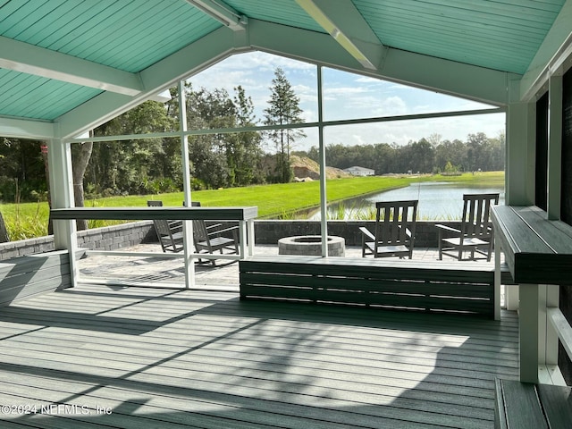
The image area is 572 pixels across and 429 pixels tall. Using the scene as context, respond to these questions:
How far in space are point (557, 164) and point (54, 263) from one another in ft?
18.3

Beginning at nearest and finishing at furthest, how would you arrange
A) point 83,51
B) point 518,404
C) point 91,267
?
point 518,404 < point 83,51 < point 91,267

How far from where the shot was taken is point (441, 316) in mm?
4461

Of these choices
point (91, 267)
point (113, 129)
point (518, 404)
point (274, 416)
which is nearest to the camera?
point (518, 404)

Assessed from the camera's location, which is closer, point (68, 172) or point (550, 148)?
point (550, 148)

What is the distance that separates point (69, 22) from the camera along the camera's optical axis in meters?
4.00

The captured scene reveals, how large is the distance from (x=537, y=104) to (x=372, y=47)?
4.88 ft

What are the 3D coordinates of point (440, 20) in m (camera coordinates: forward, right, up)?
(3.32, 1.05, 1.32)

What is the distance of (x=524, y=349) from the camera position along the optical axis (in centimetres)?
187

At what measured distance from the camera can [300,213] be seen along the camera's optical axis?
221 inches

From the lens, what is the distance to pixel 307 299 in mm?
5047

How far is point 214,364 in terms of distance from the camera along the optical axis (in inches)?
138

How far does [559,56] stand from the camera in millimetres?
2387

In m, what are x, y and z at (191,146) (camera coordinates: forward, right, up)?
(6.09, -1.17, 0.85)

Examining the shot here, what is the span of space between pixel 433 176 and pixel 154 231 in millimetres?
5599

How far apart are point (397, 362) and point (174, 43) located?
4.00 metres

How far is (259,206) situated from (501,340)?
298 centimetres

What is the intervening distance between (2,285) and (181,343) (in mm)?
2672

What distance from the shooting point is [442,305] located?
4492mm

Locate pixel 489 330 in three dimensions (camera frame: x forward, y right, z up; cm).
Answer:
(402, 167, -95)

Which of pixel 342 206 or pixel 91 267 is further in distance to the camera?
pixel 91 267

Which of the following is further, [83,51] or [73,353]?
[83,51]

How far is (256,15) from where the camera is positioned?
500 cm
